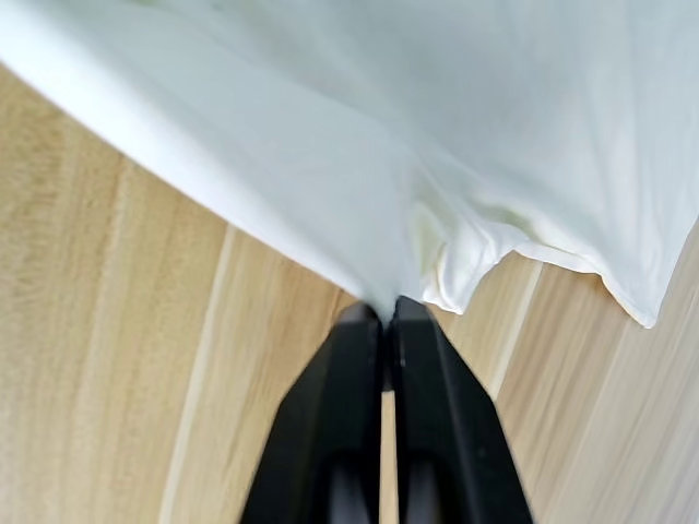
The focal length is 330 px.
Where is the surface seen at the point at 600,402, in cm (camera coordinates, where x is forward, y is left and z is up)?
(28.3, -20.8, -10.4)

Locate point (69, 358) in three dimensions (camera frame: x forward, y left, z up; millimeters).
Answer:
(110, 96, -26)

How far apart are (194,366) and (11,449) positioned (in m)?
0.06

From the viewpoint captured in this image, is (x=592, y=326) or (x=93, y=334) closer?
(x=93, y=334)

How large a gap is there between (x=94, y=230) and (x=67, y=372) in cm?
4.9

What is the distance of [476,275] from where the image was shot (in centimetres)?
16.2

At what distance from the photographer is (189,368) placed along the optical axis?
0.13 metres

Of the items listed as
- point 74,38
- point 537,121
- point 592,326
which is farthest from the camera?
point 592,326

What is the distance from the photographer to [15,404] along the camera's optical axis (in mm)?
106

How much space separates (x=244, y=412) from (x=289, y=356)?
1.21 inches

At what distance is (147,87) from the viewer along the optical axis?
101 mm

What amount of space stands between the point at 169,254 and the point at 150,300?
0.02 meters

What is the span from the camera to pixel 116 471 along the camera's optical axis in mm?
126

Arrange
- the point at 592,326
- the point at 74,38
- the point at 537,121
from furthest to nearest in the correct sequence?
the point at 592,326 → the point at 537,121 → the point at 74,38

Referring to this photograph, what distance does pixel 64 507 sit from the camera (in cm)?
11.9

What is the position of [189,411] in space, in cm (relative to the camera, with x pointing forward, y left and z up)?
(13.4, 6.7, -5.3)

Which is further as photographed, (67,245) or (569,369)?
(569,369)

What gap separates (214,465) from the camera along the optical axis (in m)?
0.14

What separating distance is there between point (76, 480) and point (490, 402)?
0.491 ft

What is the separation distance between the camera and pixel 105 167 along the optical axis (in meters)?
0.10

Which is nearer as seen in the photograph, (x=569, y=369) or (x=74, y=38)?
(x=74, y=38)

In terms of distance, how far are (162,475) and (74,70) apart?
145 millimetres

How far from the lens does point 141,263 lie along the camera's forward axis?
11.2cm
